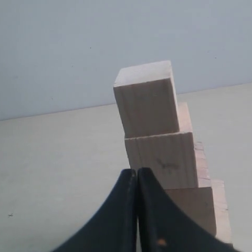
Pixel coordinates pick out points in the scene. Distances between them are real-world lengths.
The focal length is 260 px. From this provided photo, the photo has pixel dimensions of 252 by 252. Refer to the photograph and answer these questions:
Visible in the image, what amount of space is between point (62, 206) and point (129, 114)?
28.2 cm

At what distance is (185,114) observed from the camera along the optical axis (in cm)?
19.5

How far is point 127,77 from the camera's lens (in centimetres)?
17.4

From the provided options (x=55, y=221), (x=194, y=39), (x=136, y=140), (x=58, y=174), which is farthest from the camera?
(x=194, y=39)

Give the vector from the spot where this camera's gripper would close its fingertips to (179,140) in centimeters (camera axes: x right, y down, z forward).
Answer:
(3.2, -1.9, 5.5)

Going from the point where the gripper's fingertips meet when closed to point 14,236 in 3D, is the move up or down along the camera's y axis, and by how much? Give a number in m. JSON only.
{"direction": "down", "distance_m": 0.124}

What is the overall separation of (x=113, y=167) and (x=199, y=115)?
23.2 centimetres

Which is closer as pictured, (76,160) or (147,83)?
(147,83)

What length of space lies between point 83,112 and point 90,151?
205 millimetres

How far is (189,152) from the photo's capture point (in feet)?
0.591

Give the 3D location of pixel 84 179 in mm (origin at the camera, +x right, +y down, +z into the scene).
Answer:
(-71, 91, 450)

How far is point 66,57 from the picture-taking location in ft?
2.182

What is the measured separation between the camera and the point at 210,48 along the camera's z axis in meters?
0.624

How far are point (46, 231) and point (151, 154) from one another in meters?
0.255

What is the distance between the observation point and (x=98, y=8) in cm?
59.6

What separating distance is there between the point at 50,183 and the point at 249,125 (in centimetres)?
38.8

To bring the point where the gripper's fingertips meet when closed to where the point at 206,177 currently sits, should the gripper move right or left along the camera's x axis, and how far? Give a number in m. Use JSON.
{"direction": "right", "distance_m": 0.059}

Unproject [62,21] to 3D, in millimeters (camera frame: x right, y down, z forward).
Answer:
(-153, -250, 619)

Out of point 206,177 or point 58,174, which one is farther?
point 58,174

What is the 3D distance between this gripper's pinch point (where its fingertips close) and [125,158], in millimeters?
360

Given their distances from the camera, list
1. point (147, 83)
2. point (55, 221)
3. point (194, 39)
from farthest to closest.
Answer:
1. point (194, 39)
2. point (55, 221)
3. point (147, 83)

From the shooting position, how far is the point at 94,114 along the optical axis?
676 millimetres

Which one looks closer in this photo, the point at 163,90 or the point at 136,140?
the point at 163,90

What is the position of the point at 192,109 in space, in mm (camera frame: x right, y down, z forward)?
(154, -39, 598)

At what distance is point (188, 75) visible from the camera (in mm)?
663

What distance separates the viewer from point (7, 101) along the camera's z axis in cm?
74.7

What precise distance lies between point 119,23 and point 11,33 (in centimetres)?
26.9
